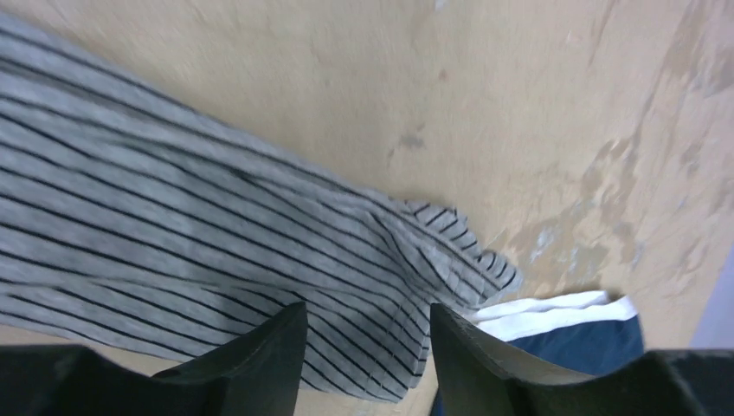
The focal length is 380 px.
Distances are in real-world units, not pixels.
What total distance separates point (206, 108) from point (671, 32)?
0.233m

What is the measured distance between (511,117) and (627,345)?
0.215m

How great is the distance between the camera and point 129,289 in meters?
0.123

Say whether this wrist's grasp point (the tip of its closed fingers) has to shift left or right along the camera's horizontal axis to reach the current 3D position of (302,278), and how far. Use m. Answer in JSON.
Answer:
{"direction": "left", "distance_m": 0.026}

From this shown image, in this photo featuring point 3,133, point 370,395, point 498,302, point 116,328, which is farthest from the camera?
point 498,302

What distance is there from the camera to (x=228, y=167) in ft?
0.405

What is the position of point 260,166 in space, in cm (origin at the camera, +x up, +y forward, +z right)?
(1.5, 12.7, -3.8)

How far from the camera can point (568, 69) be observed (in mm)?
175

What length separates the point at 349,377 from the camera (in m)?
0.171

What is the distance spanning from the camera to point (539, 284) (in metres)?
0.224

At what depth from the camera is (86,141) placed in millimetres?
106

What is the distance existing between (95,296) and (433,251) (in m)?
0.123

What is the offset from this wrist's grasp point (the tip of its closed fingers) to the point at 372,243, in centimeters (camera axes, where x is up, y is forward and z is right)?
(2.4, 0.8, 0.2)

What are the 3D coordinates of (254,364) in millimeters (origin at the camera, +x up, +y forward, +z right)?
(-32, 80, -25)

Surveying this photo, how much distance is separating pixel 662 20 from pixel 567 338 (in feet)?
0.634

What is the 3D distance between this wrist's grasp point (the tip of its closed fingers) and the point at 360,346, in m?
0.033

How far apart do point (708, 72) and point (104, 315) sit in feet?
1.075

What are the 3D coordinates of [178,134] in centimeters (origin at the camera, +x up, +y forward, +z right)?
(2.4, 11.3, -5.9)

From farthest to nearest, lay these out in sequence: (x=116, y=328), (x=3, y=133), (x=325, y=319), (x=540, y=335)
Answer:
1. (x=540, y=335)
2. (x=325, y=319)
3. (x=116, y=328)
4. (x=3, y=133)

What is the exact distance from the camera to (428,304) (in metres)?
0.176

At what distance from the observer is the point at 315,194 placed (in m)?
0.139

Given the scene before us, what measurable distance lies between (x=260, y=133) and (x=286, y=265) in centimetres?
5.0

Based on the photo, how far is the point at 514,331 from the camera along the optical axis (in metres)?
0.224

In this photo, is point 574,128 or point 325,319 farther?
point 574,128

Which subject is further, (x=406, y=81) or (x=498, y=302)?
(x=498, y=302)

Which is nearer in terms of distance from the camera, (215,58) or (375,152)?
(215,58)

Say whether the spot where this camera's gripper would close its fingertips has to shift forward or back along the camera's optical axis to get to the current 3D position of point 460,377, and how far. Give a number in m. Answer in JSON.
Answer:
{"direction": "back", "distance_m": 0.049}
